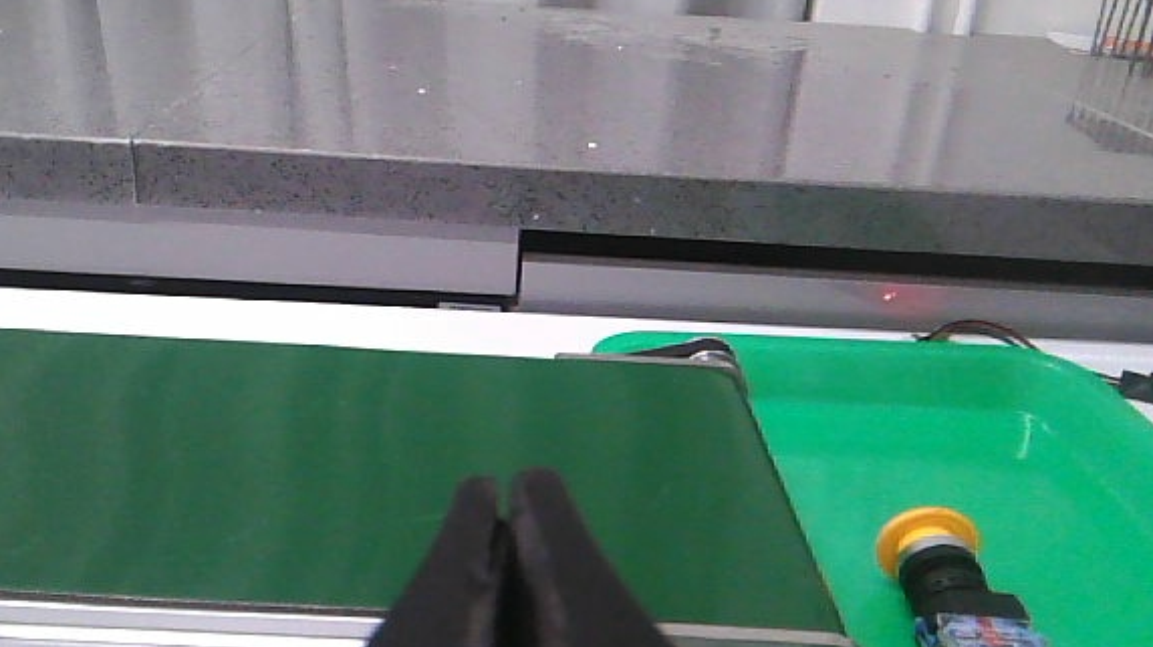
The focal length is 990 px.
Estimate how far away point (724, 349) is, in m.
0.426
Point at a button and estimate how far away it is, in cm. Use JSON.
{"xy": [966, 617], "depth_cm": 34.0}
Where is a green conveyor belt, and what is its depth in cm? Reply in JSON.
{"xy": [273, 456], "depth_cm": 33.2}
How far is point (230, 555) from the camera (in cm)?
28.7
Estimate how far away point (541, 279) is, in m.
0.604
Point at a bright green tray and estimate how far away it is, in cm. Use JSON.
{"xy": [1057, 428], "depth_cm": 49.9}
